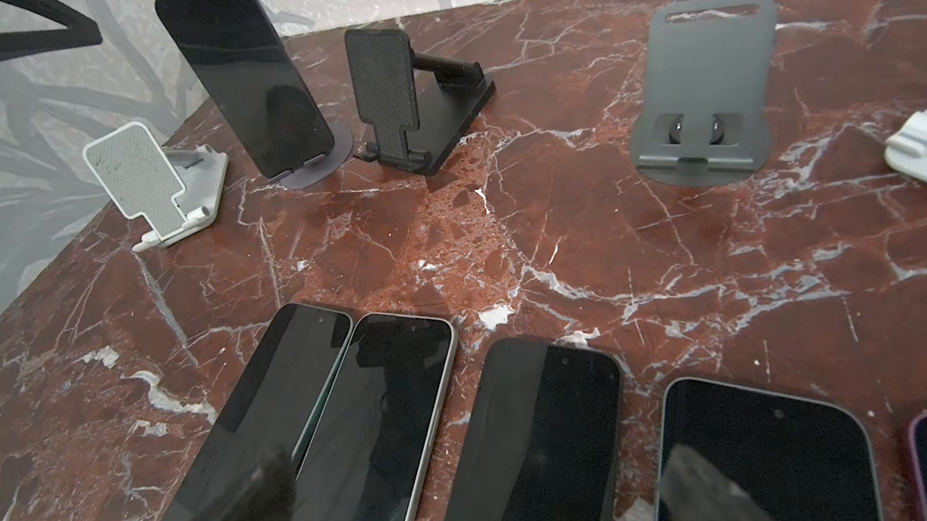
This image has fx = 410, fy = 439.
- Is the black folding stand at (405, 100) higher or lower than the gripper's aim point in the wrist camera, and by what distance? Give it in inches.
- Offset is 1.3 inches up.
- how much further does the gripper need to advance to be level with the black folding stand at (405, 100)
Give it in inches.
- It's 10.0 inches.
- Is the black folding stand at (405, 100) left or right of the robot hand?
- I'm going with left.
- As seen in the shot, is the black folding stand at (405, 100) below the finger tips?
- No.
